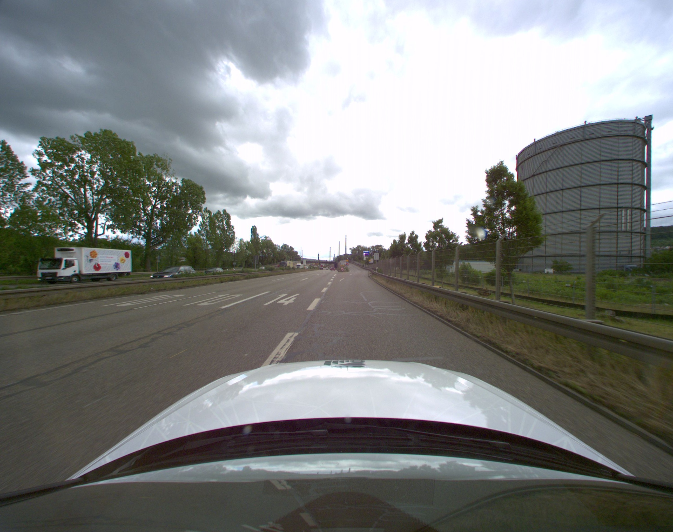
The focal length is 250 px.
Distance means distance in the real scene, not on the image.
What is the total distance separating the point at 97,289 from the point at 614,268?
17849 mm

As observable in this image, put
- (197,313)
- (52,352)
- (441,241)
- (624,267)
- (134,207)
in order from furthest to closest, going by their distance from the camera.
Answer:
(134,207), (441,241), (197,313), (52,352), (624,267)

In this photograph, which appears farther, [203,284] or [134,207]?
[134,207]

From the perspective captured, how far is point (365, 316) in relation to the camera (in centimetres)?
739

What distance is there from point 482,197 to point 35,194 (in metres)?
45.6

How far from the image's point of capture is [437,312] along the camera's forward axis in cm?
735

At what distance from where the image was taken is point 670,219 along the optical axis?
3221 millimetres

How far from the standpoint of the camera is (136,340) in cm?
509

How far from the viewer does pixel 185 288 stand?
18.2 meters

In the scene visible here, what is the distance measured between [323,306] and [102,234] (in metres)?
44.9

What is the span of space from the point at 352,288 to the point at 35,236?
37.0 m

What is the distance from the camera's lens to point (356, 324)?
6337mm

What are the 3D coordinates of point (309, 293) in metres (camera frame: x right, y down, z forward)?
(-1.77, 1.58, 13.94)

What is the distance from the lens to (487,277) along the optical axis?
7.37 meters

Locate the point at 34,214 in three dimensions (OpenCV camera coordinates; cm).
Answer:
(-3373, -547, 2769)

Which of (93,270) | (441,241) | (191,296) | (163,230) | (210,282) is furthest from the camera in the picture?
(163,230)

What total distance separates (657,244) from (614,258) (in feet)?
1.72

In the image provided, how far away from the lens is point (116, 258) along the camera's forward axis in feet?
98.2

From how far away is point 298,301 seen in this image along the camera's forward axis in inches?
417

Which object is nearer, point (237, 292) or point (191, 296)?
point (191, 296)

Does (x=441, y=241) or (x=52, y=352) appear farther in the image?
(x=441, y=241)

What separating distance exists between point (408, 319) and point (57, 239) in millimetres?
48584

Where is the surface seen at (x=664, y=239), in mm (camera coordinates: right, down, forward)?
(4225, -318, 3294)
